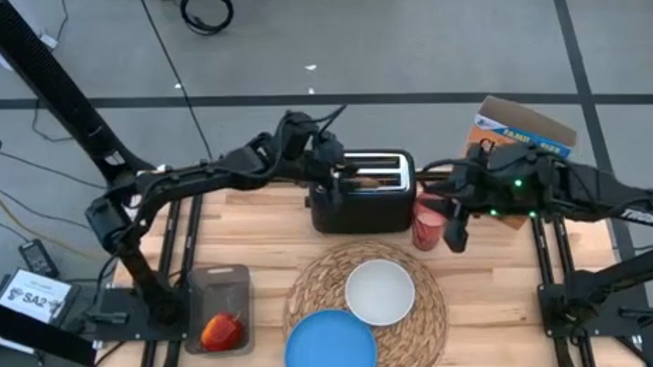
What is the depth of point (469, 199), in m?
0.65
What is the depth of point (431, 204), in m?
0.74
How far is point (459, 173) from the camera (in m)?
0.66
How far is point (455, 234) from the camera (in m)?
0.68
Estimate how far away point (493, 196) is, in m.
0.68
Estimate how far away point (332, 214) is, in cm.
90.9
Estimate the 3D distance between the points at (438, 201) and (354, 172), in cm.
29.6
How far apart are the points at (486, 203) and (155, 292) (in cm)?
65.1
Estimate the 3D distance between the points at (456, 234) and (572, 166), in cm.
19.0
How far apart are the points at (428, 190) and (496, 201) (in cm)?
14.0
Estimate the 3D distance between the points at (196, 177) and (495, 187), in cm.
47.9
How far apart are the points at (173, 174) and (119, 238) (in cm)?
12.9
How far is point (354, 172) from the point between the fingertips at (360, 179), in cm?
2.0
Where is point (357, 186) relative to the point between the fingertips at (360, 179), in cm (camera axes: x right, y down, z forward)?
-0.6, 1.9, -2.5
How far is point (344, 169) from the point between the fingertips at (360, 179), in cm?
4.0
